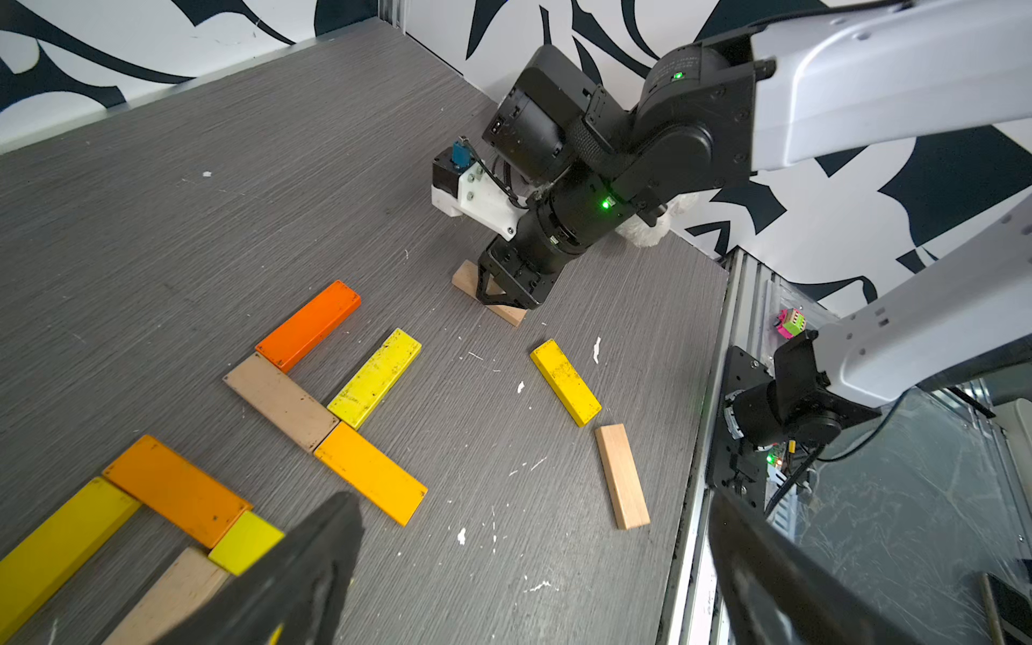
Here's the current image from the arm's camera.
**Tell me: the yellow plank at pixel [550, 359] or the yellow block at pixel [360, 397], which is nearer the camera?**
the yellow block

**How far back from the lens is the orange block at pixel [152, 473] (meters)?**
approximately 0.247 m

